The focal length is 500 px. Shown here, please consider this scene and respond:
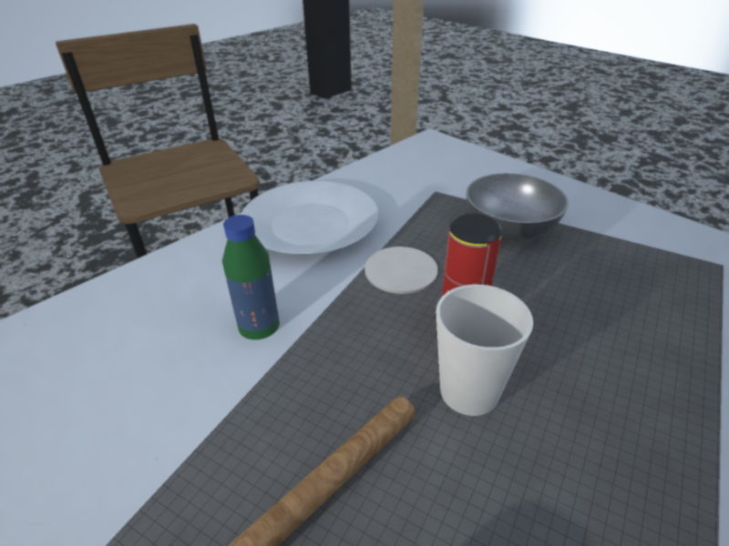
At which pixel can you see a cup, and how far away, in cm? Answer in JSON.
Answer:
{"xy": [482, 326], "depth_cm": 49.3}

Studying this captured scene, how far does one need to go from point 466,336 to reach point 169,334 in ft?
1.111

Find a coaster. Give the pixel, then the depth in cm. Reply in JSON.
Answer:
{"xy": [401, 269], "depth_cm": 65.9}

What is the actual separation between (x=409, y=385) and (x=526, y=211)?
384 mm

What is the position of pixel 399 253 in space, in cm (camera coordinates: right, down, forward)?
(4.9, -2.7, 68.8)

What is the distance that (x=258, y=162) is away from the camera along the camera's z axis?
8.949 ft

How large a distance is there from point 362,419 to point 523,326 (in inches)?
6.97

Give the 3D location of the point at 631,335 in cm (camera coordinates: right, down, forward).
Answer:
(30.5, 7.1, 56.6)

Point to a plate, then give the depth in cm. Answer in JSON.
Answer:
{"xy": [312, 217], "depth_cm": 76.7}

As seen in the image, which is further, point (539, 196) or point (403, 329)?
point (539, 196)

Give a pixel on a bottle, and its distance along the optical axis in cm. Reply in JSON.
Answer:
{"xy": [249, 279], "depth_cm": 51.4}

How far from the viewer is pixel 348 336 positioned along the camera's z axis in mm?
570

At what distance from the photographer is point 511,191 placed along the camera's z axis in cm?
77.5

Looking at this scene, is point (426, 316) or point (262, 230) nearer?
point (426, 316)

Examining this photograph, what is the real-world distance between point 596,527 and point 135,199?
1.477 metres

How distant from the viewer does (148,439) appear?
468mm

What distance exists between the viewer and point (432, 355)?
546 millimetres

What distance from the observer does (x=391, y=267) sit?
66.4 centimetres

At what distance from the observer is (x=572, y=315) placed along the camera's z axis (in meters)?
0.593

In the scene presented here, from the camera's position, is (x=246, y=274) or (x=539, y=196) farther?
(x=539, y=196)

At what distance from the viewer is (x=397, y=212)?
0.782 metres
